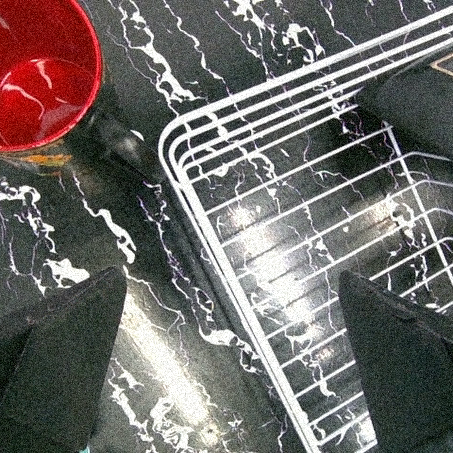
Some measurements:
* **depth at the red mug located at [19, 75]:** 290mm
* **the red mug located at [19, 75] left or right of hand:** left
